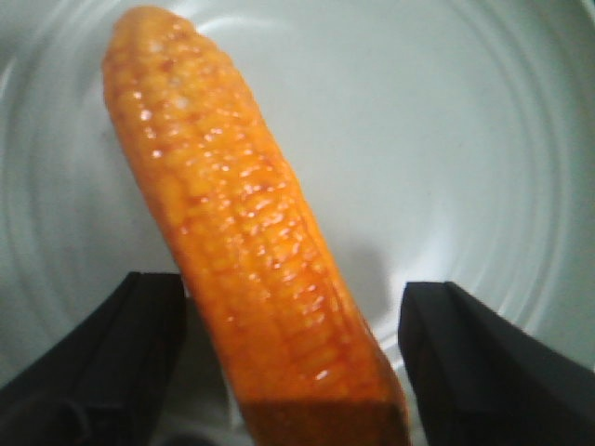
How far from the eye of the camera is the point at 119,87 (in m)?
0.10

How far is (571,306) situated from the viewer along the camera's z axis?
140 millimetres

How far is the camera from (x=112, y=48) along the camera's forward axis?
0.11m

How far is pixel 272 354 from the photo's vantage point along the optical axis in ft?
0.31

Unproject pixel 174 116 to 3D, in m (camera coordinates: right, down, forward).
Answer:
(-0.027, -0.019, 0.099)

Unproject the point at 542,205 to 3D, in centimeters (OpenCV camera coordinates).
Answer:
(7.9, 0.1, 14.8)

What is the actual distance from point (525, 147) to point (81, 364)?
0.14 m

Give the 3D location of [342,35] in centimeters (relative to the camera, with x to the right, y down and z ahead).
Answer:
(1.4, -5.3, 14.6)

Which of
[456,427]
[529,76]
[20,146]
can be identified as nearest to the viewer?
[456,427]

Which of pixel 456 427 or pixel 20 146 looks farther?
pixel 20 146

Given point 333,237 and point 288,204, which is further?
point 333,237

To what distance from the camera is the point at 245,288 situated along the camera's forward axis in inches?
3.81

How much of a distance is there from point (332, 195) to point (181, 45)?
6.3cm

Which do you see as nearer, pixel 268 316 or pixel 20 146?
pixel 268 316

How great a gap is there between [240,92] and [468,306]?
2.71 inches

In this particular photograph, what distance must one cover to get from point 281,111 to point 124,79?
2.08 inches

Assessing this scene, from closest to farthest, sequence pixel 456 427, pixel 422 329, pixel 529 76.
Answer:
pixel 456 427 → pixel 422 329 → pixel 529 76

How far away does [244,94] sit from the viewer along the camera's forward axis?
0.11 metres

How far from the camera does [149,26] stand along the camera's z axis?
0.10 m

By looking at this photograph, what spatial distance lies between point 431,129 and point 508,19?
0.04 m

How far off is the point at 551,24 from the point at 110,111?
130mm

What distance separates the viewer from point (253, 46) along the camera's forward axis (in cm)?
14.1

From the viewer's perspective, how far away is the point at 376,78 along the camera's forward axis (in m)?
0.15
